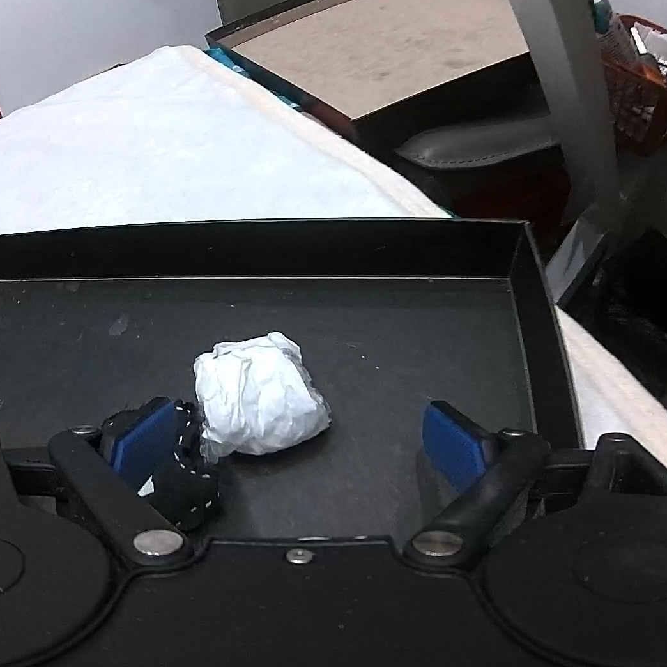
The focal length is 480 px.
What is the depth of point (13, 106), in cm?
118.9
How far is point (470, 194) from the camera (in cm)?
34.9
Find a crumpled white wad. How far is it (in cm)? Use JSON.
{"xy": [260, 396], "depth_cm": 14.9}
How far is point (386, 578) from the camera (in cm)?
5.5
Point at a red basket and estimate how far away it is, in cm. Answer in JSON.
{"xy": [657, 93], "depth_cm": 26.9}
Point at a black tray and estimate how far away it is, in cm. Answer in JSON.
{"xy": [532, 278], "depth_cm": 17.2}
